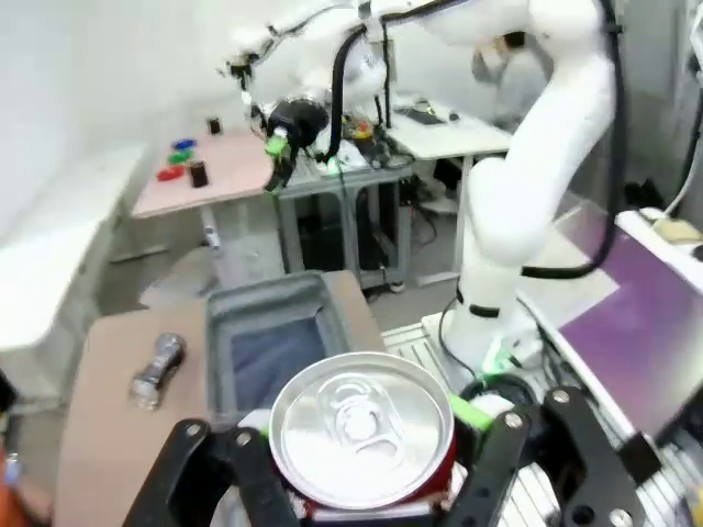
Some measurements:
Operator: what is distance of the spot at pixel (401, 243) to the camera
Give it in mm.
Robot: 1881 millimetres.
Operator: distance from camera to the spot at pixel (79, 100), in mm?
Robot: 2196 millimetres.
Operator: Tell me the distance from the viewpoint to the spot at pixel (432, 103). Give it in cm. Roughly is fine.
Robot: 236 centimetres.
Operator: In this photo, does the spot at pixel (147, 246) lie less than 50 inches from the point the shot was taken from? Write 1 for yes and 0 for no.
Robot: 0
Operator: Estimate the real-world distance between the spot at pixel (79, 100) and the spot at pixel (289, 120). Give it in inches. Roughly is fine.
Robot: 104 inches.
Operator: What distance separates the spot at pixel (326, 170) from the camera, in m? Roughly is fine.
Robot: 1.66 metres.
